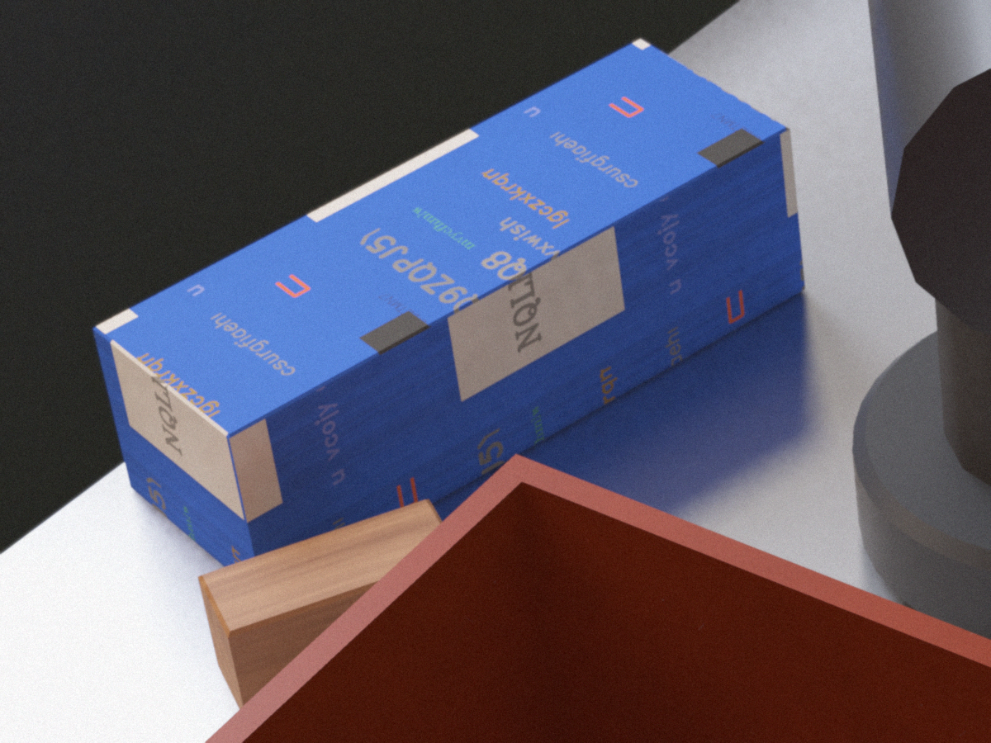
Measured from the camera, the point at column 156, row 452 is 113.9 centimeters away.
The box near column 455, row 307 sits 111.9 centimeters from the camera.
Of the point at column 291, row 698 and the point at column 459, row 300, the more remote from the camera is the point at column 459, row 300.
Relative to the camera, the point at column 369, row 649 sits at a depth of 92.8 centimeters.
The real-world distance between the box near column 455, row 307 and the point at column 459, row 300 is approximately 0.4 centimeters.
